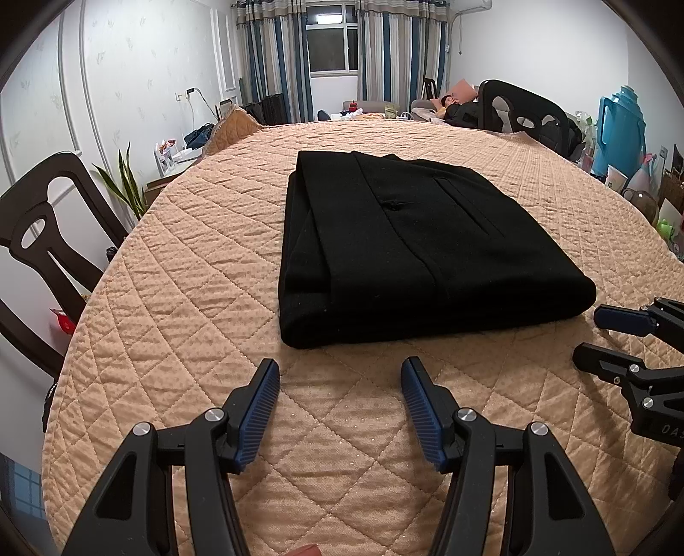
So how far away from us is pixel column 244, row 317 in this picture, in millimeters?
Depth: 140 mm.

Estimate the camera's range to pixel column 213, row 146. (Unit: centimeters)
Maybe 40.3 cm.

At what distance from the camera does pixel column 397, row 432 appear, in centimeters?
Roughly 9.6 cm from the viewpoint.

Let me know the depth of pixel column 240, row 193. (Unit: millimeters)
Pixel column 240, row 193 sits about 247 mm away.

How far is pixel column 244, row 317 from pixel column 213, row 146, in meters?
My estimate is 0.434 m.

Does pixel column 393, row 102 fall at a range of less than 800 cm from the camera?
yes

